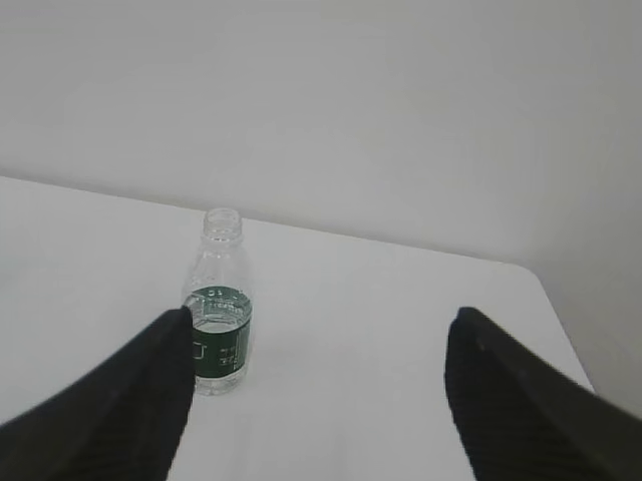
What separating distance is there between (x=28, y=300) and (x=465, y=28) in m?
0.551

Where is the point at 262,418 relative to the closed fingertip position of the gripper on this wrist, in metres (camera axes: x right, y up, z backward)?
(-0.052, -0.146, -0.311)

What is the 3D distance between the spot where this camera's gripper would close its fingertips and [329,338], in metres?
0.417

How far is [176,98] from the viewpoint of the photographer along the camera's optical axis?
2.082ft

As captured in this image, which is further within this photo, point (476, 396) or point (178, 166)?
point (178, 166)

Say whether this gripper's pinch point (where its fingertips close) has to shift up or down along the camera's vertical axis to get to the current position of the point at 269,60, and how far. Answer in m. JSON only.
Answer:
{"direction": "up", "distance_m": 0.222}

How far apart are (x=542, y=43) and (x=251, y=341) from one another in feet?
1.506

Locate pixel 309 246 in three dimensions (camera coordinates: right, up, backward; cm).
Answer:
(-1.9, -3.2, -66.7)

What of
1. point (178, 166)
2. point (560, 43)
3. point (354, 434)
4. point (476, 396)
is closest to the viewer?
point (476, 396)

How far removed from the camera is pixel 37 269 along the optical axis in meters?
0.546

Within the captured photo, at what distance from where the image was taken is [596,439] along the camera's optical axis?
68 mm

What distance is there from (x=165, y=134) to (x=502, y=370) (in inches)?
25.23

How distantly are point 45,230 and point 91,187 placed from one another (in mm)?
131

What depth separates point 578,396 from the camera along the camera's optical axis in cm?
8.1

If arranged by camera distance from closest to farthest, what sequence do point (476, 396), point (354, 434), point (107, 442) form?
point (107, 442)
point (476, 396)
point (354, 434)

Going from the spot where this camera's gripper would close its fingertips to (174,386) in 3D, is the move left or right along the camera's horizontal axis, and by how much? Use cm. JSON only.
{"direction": "left", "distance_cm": 3.0}

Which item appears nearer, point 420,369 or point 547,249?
point 420,369

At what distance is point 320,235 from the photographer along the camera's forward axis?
2.272ft

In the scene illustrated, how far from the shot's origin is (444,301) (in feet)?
2.009

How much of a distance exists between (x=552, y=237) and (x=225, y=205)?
1.538ft

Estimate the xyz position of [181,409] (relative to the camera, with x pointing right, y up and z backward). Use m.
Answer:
(-0.031, -0.041, -0.108)

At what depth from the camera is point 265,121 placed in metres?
0.642

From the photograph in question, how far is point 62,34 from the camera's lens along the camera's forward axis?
60.0 cm

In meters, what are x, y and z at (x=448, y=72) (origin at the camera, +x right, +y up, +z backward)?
(0.149, 0.178, -0.588)

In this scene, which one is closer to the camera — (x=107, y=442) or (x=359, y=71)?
(x=107, y=442)

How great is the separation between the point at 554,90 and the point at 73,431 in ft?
2.070

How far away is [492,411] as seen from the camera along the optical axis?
9.5cm
